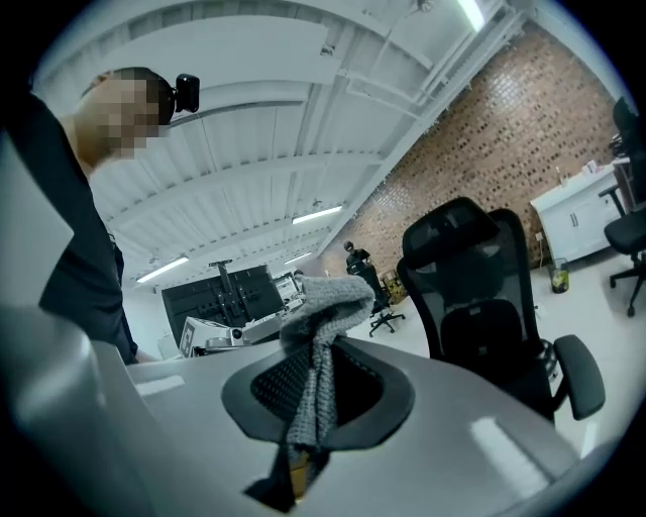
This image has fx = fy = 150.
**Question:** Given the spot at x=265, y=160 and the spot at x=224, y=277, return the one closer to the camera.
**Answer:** the spot at x=224, y=277

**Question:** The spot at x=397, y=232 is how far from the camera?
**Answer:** approx. 295 cm

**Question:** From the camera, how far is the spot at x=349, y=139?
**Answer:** approx. 202 cm

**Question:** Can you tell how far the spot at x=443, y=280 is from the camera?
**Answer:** approx. 50 cm

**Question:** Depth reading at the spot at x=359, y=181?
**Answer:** approx. 330 cm

